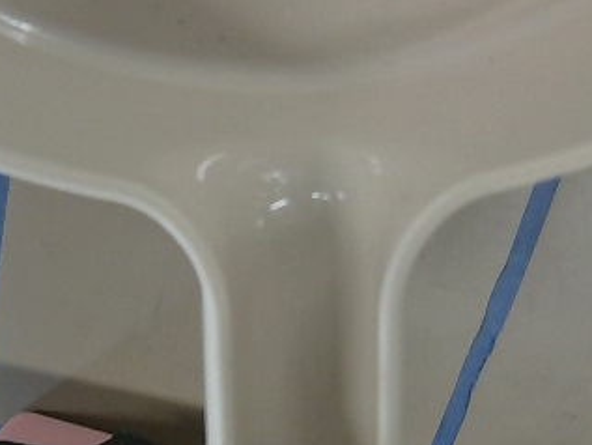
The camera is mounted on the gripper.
distance camera the surface at (x=66, y=423)
About 16.2 inches.

distance camera the surface at (x=83, y=77)
About 6.7 inches.

distance camera the surface at (x=4, y=296)
About 16.3 inches.

distance camera the surface at (x=36, y=23)
About 6.8 inches.

distance camera the surface at (x=591, y=421)
About 16.8 inches.

distance camera the surface at (x=101, y=432)
About 16.0 inches.

